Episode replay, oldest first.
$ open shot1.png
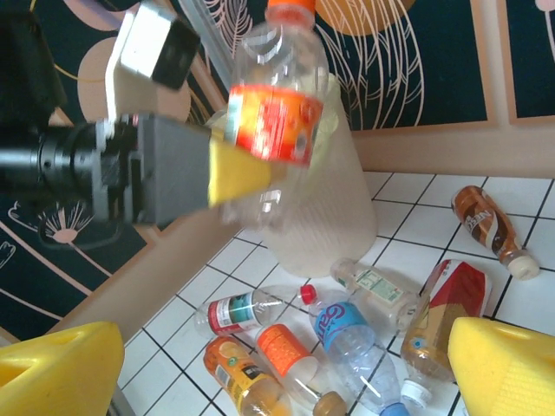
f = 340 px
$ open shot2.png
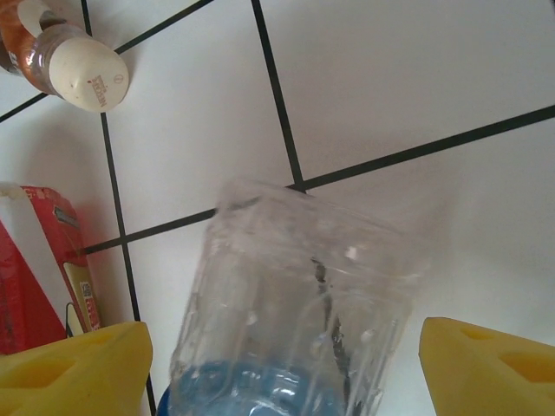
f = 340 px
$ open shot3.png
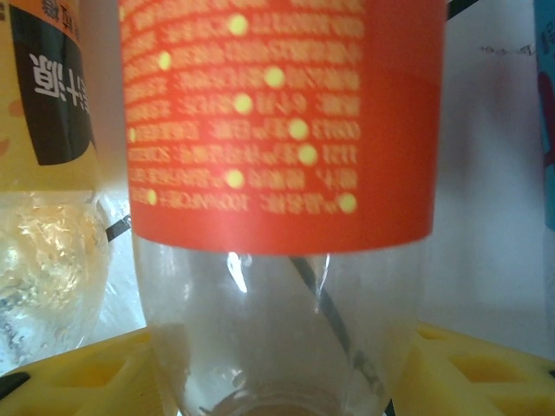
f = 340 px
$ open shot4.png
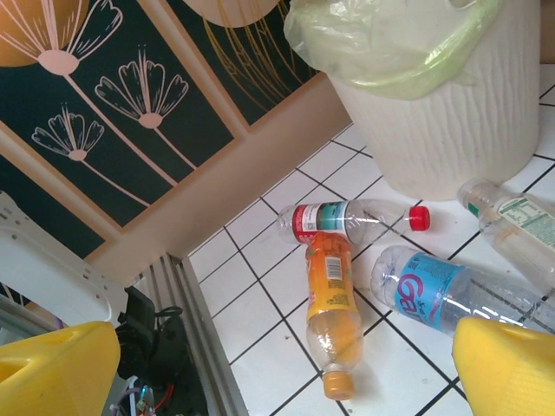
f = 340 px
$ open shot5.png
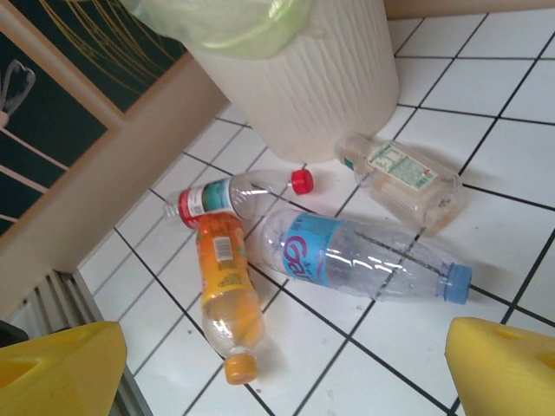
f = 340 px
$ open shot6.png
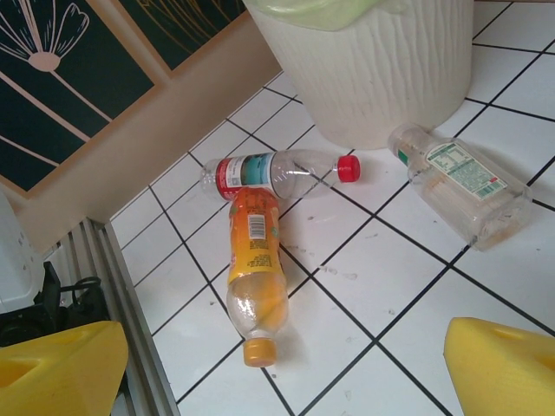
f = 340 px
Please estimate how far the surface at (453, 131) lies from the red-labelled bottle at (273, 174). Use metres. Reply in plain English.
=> Somewhere around 0.224 m.
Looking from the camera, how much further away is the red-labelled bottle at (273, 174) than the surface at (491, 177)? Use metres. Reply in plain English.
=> 0.137 m, approximately.
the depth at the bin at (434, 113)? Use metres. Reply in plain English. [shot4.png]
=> Looks like 0.379 m.
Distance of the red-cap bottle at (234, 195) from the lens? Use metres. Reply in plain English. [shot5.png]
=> Roughly 0.444 m.
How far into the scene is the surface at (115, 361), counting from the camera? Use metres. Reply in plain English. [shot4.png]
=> Estimated at 0.094 m.
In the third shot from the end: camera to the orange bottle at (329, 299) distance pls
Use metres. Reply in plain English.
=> That's 0.388 m.
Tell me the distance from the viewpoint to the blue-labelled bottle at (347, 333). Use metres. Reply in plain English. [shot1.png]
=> Maybe 0.441 m.
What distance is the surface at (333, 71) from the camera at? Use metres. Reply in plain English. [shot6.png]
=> Somewhere near 0.366 m.
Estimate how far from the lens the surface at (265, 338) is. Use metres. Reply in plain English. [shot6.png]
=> Depth: 0.321 m.
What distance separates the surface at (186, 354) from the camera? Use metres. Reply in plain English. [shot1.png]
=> Around 0.636 m.
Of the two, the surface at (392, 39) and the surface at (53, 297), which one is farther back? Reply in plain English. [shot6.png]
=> It's the surface at (53, 297).
